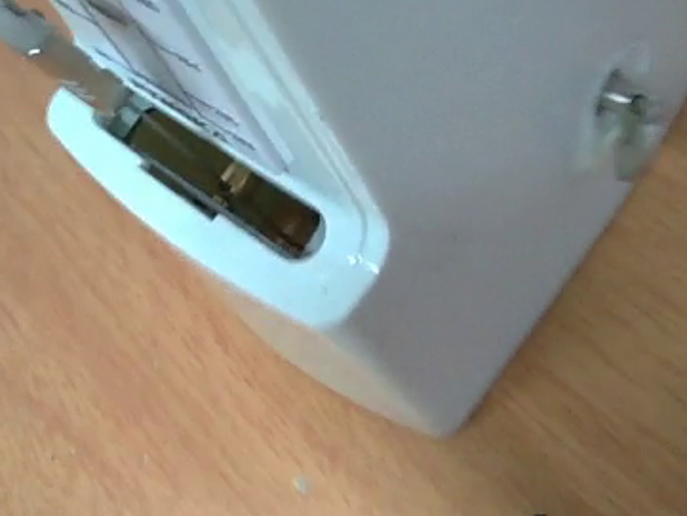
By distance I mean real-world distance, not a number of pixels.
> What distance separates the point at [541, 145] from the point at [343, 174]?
1.7 in.
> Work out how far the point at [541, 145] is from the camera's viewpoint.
5.0 in.
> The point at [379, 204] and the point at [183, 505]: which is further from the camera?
The point at [183, 505].
